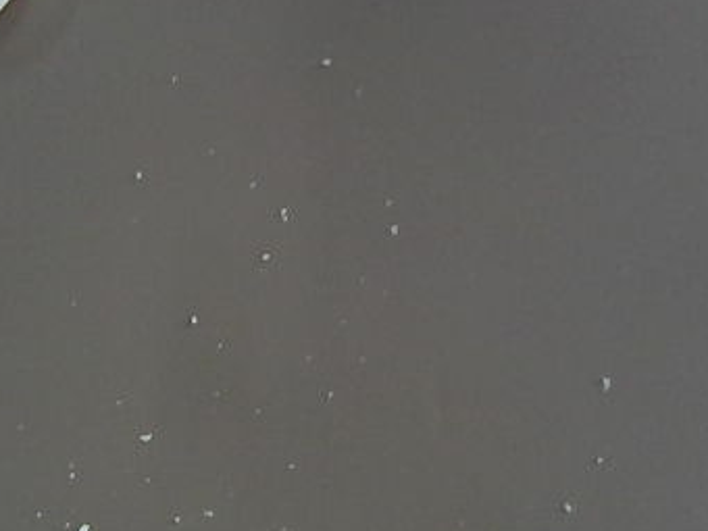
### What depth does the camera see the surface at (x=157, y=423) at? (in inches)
11.9

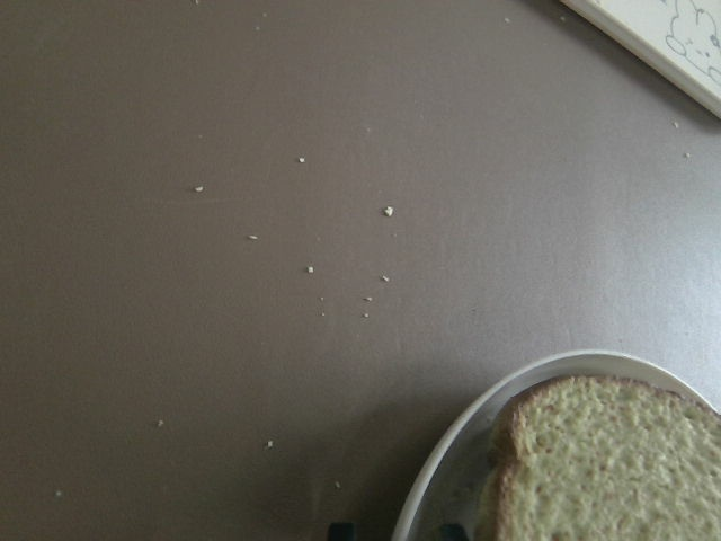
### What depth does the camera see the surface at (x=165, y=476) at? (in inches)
6.1

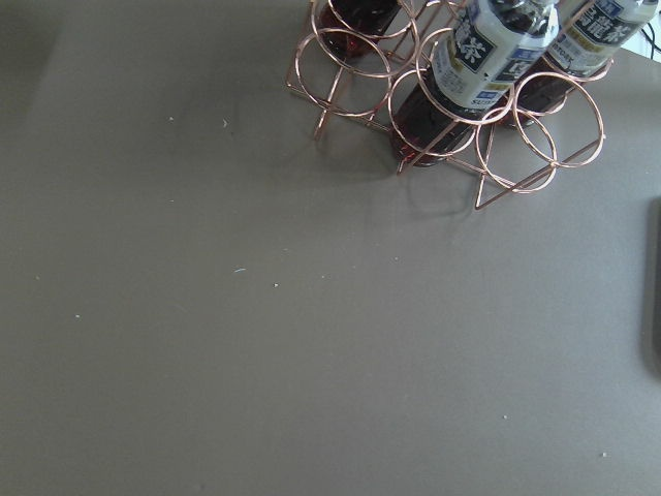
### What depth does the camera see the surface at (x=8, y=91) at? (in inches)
15.4

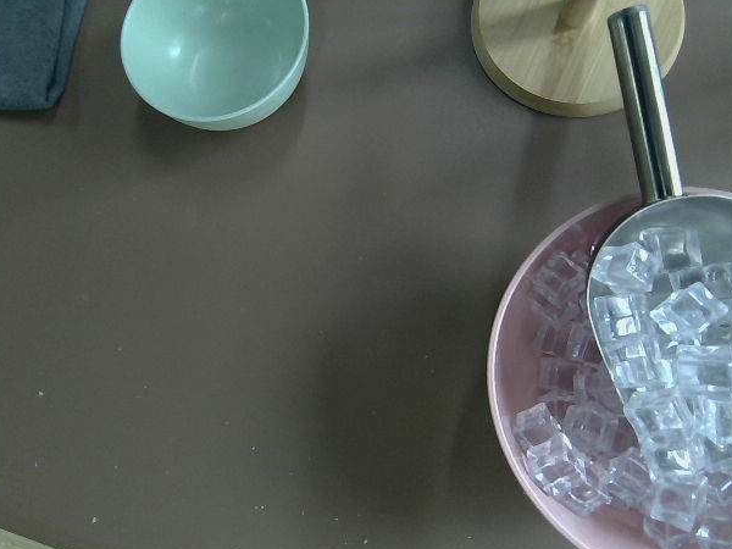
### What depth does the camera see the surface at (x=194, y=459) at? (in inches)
15.4

